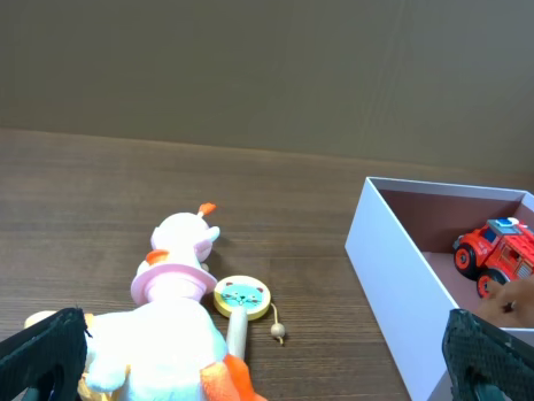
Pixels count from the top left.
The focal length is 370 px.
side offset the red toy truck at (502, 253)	9 inches to the right
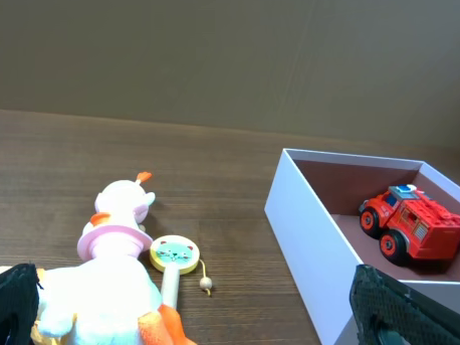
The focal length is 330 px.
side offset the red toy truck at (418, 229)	9 inches to the right
